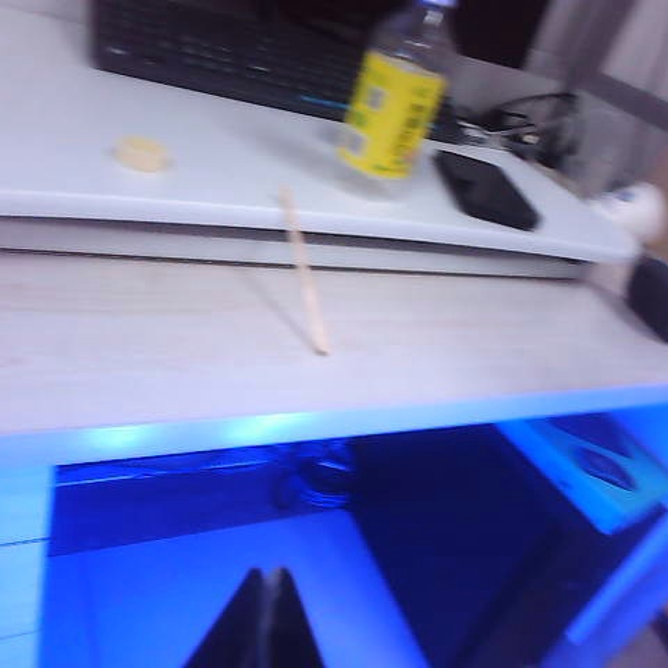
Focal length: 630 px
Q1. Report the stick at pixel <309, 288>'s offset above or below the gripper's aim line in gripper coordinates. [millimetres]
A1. 125 down

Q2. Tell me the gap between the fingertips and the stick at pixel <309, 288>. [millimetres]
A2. 399

